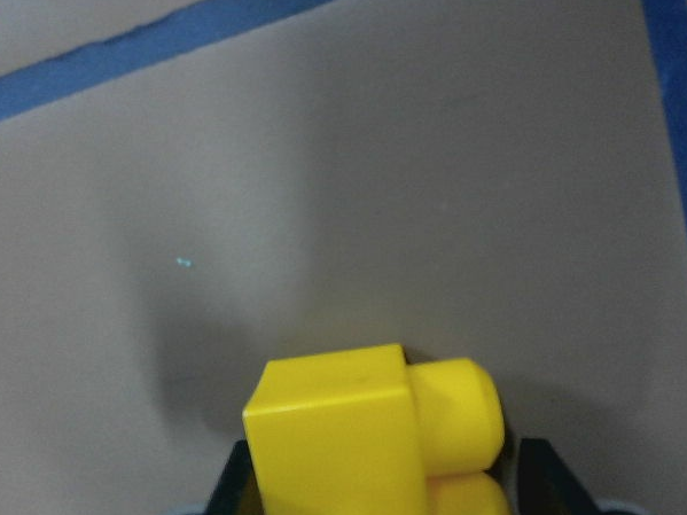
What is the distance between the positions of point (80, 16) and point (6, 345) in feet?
0.331

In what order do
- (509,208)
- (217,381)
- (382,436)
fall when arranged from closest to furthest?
(382,436), (509,208), (217,381)

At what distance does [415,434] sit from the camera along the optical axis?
0.124 meters

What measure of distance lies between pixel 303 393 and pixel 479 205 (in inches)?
2.67

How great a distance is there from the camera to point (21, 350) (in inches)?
6.66

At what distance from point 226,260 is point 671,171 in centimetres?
12.4

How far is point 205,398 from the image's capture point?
168mm

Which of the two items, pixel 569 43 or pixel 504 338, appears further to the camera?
pixel 504 338

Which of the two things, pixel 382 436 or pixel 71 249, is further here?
pixel 71 249

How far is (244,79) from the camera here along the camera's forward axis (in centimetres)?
14.3

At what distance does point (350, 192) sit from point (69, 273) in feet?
0.286

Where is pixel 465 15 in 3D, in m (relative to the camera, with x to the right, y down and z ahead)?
(0.030, -0.061, 0.134)

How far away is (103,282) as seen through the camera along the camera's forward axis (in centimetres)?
16.1

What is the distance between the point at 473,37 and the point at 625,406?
114mm

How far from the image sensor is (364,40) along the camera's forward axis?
0.450 feet

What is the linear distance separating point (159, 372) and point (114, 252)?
39 mm

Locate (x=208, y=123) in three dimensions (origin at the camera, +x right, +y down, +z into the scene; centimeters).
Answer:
(-3.7, -3.6, 14.6)

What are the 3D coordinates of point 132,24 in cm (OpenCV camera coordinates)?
(-5.5, -6.0, 14.1)

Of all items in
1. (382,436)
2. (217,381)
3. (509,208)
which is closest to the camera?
(382,436)

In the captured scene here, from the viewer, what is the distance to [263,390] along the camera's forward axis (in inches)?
5.21

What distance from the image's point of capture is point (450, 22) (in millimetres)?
135

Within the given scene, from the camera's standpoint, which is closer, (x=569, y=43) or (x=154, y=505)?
(x=569, y=43)

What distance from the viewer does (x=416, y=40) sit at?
5.36 inches
